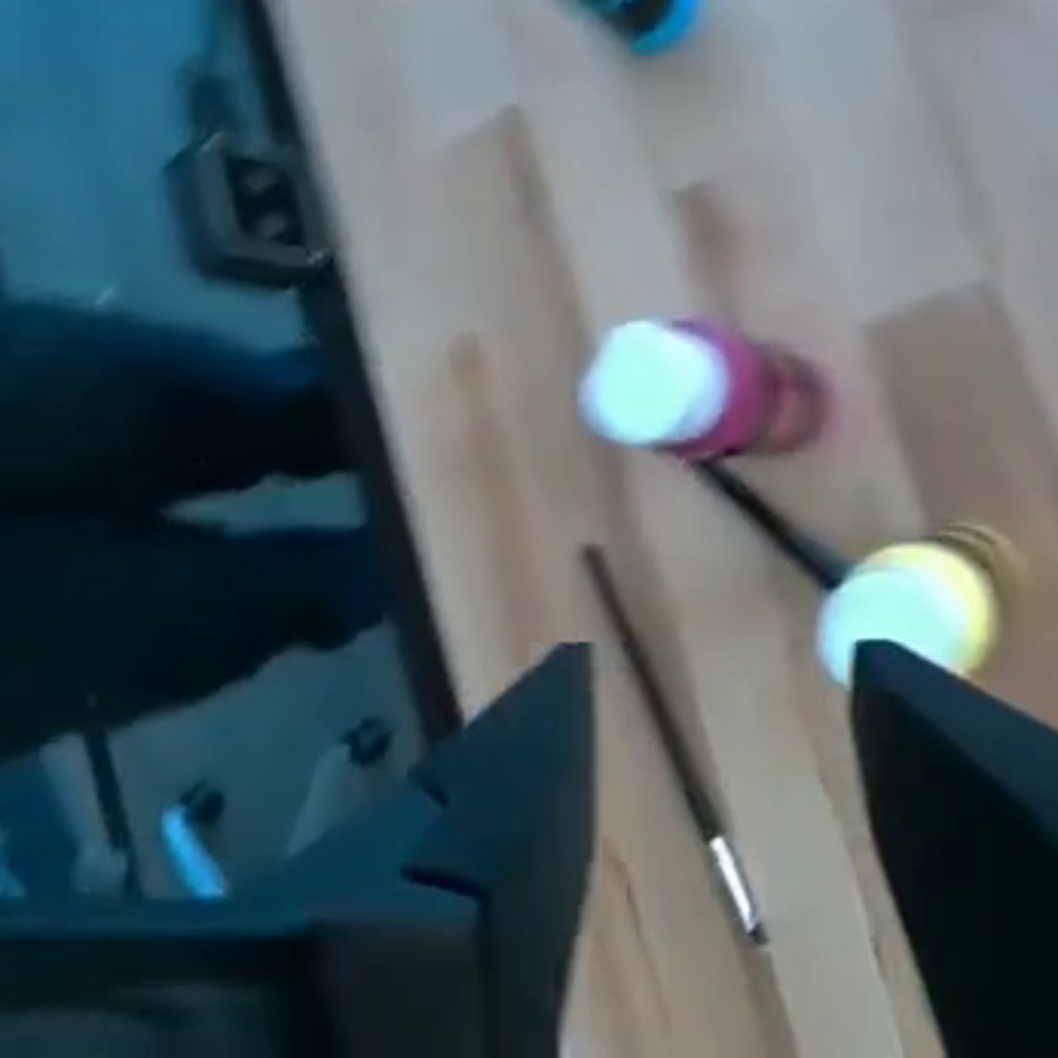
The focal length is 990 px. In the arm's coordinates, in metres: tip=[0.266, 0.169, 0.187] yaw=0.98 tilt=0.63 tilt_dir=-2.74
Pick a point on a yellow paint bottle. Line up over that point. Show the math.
Yellow paint bottle: pixel (921, 597)
Going straight down, the gripper lands at: (998, 575)
Error right in the image ≈ -0.008 m
Error up in the image ≈ -0.002 m
Image right, in the arm's axes = (cos(yaw), sin(yaw)) = (cos(0.98), sin(0.98)) = (0.557, 0.830)
Image up, in the arm's axes = (-sin(yaw), cos(yaw)) = (-0.830, 0.557)
Move = error right · image right + error up · image up = -0.008 · (0.557, 0.830) + (-0.002) · (-0.830, 0.557) = (-0.003, -0.008) m
Goal = tip + move = (0.266, 0.169) + (-0.003, -0.008) = (0.263, 0.161) m
Distance to move = √((-0.003)² + (-0.008)²) = 0.009 m
Lined up before moving (within 0.02 m)? 0.009 < 0.02, so yes
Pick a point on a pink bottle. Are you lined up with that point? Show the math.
Pink bottle: pixel (698, 389)
Going straight down, the gripper lands at: (998, 575)
Error right in the image ≈ -0.058 m
Error up in the image ≈ 0.042 m
Image right, in the arm's axes = (cos(yaw), sin(yaw)) = (cos(0.98), sin(0.98)) = (0.557, 0.830)
Image up, in the arm's axes = (-sin(yaw), cos(yaw)) = (-0.830, 0.557)
Move = error right · image right + error up · image up = -0.058 · (0.557, 0.830) + 0.042 · (-0.830, 0.557) = (-0.067, -0.025) m
Goal = tip + move = (0.266, 0.169) + (-0.067, -0.025) = (0.199, 0.144) m
Distance to move = √((-0.067)² + (-0.025)²) = 0.072 m
Lined up (within 0.02 m)? 0.072 ≥ 0.02, so no
